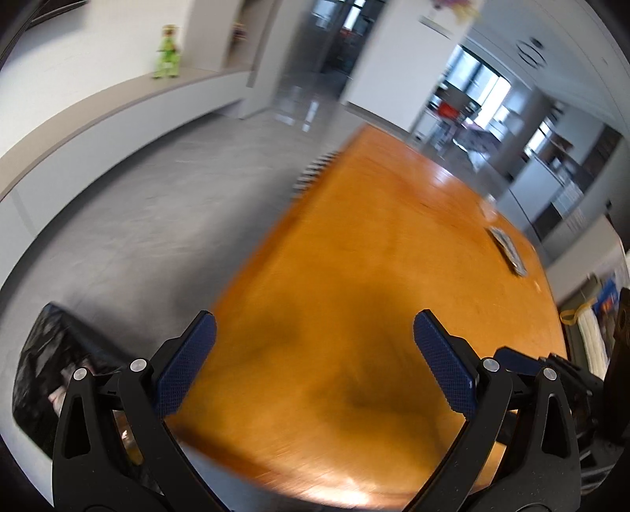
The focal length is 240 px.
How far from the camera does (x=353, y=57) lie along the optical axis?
11.154ft

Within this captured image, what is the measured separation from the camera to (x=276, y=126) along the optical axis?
4.486 ft

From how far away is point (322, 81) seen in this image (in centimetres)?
274.7

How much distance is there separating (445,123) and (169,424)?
3.499 metres

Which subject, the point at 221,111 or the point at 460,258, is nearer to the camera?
the point at 460,258

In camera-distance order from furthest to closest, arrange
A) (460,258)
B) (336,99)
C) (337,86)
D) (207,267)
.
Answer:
(337,86) > (336,99) > (207,267) > (460,258)

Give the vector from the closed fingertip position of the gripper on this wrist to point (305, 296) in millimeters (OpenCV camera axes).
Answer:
(-8, 5, 84)

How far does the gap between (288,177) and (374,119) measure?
1787mm

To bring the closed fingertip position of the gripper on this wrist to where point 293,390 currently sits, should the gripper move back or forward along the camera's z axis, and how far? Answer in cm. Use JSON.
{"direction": "forward", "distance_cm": 2.9}

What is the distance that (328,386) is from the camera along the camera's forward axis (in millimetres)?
170

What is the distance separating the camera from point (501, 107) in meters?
3.206

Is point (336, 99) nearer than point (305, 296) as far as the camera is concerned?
No

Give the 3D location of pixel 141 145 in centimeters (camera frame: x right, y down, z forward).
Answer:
(-62.1, -38.2, 64.5)

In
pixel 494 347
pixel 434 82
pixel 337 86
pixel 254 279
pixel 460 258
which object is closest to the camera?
pixel 254 279

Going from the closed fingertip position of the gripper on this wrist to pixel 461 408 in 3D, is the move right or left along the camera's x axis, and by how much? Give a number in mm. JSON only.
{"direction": "right", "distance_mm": 50}

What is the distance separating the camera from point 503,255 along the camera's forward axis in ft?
1.447

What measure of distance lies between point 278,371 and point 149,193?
0.893 metres

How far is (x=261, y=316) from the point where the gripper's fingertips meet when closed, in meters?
0.074

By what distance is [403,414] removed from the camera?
6.66 inches

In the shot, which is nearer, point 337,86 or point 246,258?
point 246,258

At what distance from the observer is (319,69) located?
123.09 inches

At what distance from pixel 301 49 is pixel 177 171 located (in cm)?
258.6

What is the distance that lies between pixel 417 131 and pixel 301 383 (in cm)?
283.4

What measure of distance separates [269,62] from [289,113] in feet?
1.603

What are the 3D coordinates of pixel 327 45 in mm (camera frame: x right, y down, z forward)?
(193, -3250, 2796)

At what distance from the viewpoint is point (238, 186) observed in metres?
0.927

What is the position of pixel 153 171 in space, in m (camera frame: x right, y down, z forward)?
(-0.672, -0.335, 0.812)
